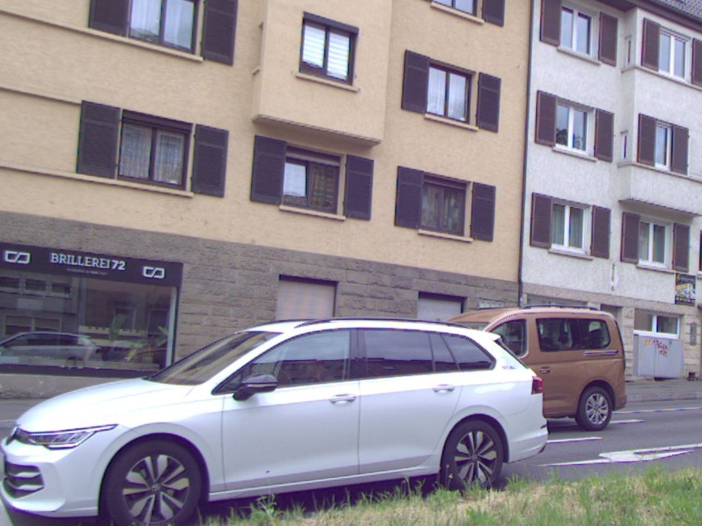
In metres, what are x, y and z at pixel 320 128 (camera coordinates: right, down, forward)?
(-0.73, -3.16, 19.44)

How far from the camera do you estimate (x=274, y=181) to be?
18.9m

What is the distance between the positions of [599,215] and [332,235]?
9.20 metres

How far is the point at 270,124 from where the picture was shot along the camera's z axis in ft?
62.5

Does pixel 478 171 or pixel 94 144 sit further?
pixel 478 171

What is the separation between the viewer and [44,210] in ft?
54.1

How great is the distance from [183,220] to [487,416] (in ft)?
41.0

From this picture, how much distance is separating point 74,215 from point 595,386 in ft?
36.5

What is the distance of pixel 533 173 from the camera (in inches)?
898

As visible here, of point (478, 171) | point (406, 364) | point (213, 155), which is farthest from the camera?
point (478, 171)

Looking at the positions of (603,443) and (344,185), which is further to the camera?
(344,185)

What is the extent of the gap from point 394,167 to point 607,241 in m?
7.90

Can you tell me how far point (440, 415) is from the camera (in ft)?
20.8

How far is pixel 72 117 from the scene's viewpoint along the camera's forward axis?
1693cm

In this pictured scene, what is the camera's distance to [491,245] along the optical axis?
21.9 m

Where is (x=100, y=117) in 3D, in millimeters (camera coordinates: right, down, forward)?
(-5308, -2946, 17137)

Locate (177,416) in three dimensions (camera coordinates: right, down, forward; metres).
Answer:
(-1.16, 1.00, 5.31)

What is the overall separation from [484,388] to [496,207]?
15.9 meters

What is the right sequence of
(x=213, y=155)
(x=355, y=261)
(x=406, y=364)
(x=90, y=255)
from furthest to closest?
(x=355, y=261) > (x=213, y=155) > (x=90, y=255) > (x=406, y=364)

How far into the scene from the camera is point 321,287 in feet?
64.0

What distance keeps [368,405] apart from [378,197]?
14503mm

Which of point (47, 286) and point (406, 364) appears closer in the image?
point (406, 364)

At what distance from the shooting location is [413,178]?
68.1ft
